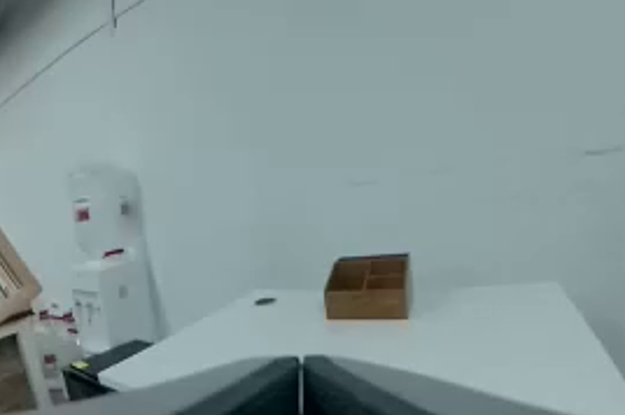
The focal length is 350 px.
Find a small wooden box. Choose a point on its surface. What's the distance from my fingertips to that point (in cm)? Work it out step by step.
Where the fingertips would meet: pixel (271, 349), depth ≈ 10.7 cm
Small wooden box: pixel (367, 287), depth ≈ 81.7 cm
Ahead = object depth − fingertip depth = 81.7 − 10.7 = 71.0 cm
Right of the fingertips ≈ 18.5 cm
Down from the fingertips ≈ 19.8 cm
Straight-line distance = √(ahead² + right² + down²) = √(71.0² + 18.5² + 19.8²) = 76.0 cm
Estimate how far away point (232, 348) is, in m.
0.724
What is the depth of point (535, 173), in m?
0.929
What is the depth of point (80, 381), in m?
1.098
